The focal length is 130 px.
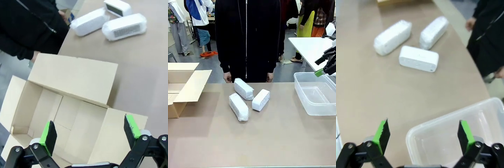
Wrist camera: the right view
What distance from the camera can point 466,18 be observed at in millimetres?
1974

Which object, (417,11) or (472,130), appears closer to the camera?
(472,130)

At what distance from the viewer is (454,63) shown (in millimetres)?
511

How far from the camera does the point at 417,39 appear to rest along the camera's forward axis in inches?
21.11

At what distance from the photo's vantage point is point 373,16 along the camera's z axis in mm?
574

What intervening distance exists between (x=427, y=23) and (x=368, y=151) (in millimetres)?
616

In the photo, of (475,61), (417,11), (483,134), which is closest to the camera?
(483,134)

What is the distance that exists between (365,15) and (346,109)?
1.639 feet

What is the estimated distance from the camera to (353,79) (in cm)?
44.3

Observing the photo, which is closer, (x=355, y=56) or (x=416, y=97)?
(x=416, y=97)

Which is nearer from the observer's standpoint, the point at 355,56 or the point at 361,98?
the point at 361,98

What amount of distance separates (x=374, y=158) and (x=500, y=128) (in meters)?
0.417

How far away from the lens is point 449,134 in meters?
0.408

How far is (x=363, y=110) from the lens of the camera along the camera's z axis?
0.406 meters

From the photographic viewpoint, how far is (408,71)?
1.562ft

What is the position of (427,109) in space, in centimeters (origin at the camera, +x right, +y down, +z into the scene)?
(2.7, 8.6, 43.2)

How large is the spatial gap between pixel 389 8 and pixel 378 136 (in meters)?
0.701

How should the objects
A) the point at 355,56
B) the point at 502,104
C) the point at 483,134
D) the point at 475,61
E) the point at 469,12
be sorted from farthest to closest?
the point at 469,12
the point at 475,61
the point at 355,56
the point at 483,134
the point at 502,104

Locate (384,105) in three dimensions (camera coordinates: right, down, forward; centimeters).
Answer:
(-12.3, 7.3, 42.1)

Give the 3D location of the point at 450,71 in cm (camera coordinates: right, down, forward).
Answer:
(12.0, -4.9, 49.3)

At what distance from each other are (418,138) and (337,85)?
0.363m

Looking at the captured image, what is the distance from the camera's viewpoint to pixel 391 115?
0.411 metres

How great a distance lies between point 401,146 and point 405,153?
2.5 centimetres
